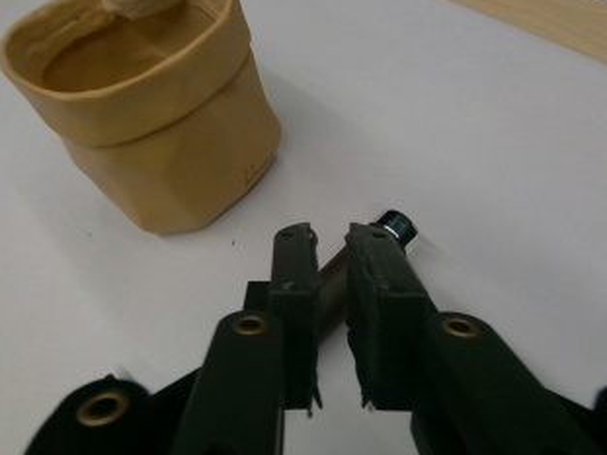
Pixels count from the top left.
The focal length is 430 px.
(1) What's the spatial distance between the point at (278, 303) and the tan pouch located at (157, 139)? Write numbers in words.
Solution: eight centimetres
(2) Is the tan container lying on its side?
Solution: No, it is standing upright.
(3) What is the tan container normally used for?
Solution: It is normally used for holding small items or a plant.
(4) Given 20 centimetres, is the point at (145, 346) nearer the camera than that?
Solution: yes
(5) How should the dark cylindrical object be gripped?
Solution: Gently, across its narrow body.
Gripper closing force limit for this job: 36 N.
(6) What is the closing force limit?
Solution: The closing force limit is 36 N.
